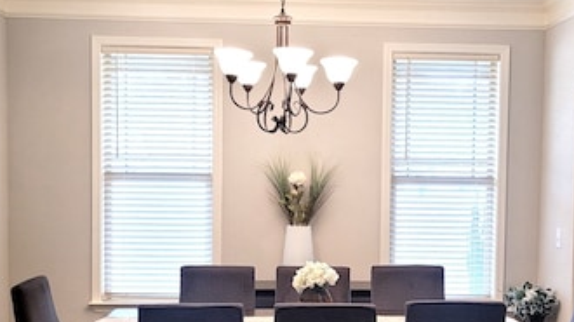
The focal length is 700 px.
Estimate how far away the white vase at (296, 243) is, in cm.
469.1
